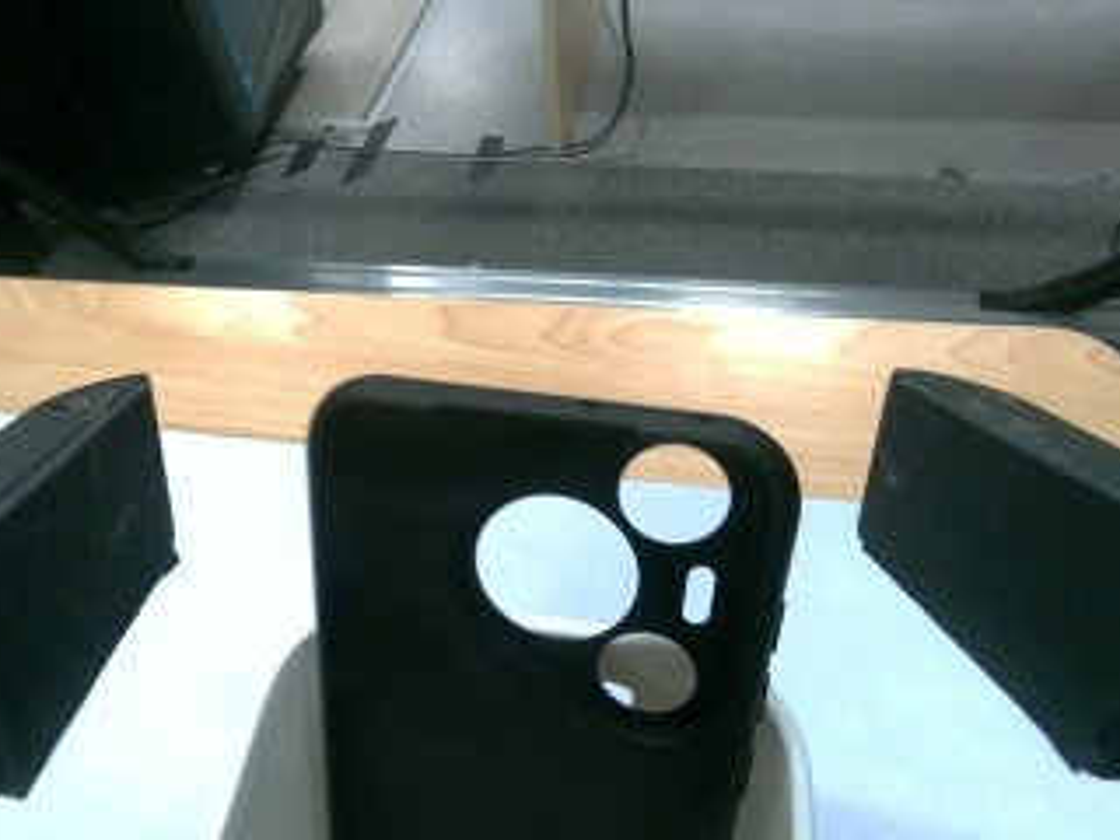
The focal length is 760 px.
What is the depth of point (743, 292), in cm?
116.7
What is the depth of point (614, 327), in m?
0.331
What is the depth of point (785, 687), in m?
0.220
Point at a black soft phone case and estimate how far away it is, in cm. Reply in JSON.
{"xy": [484, 743], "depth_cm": 13.6}
